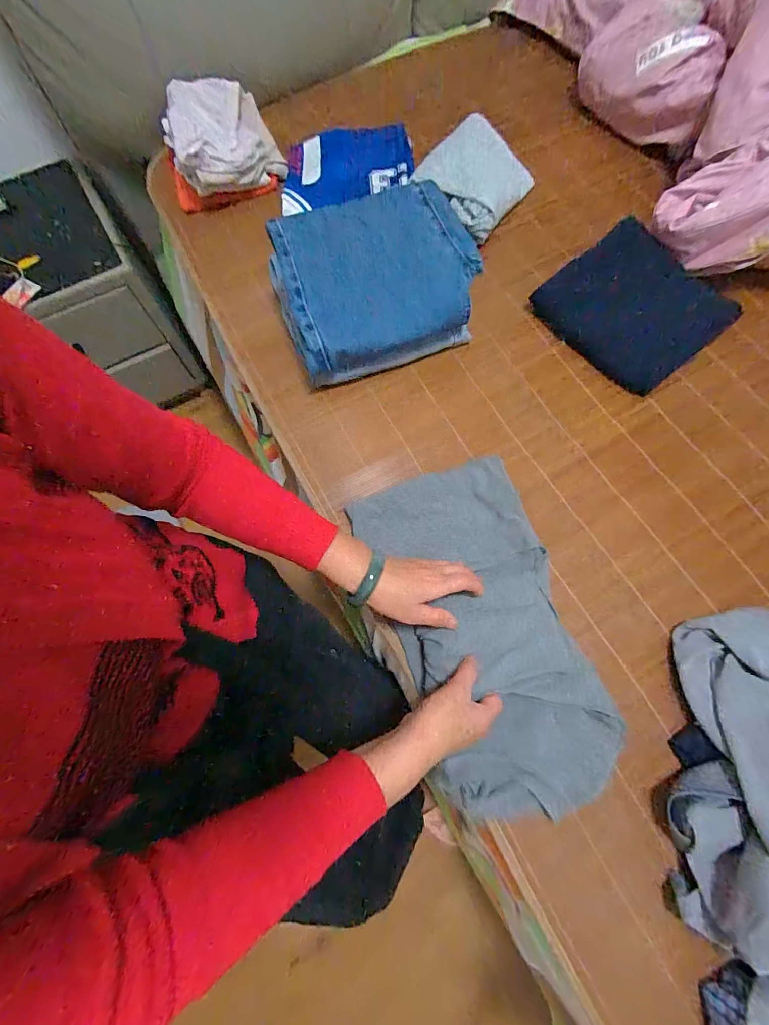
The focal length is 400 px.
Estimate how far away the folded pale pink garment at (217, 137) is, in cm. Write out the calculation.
Endpoints: (163, 139), (274, 139)
True span ≈ 19.5 cm
Apparent span = 274 − 163 = 111 px
Depth = focal length × true span / apparent span = 400 × 19.5 / 111 = 70.3 cm
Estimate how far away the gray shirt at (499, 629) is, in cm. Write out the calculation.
Endpoints: (407, 479), (555, 820)
True span ≈ 43.9 cm
Apparent span = √((555 − 407)² + (820 − 479)²) = 372 px
Depth = focal length × true span / apparent span = 400 × 43.9 / 372 = 47.2 cm
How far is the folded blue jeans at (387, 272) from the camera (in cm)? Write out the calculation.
Endpoints: (279, 308), (478, 250)
True span ≈ 30.5 cm
Apparent span = √((478 − 279)² + (308 − 250)²) = 207 px
Depth = focal length × true span / apparent span = 400 × 30.5 / 207 = 58.9 cm
